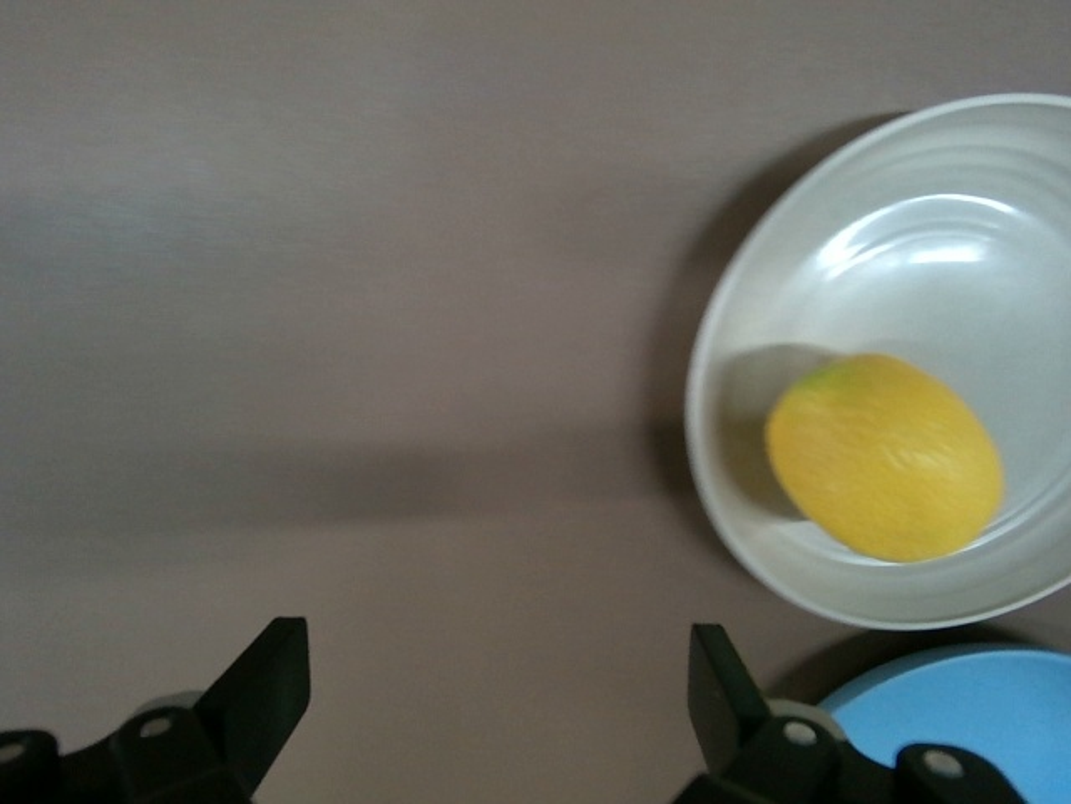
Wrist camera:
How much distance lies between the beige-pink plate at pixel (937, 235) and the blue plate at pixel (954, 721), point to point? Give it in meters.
0.221 meters
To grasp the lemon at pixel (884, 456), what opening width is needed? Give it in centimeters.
7.8 centimeters
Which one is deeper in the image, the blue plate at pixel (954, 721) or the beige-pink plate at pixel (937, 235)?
The blue plate
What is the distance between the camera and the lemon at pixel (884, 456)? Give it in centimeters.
20.5 centimeters
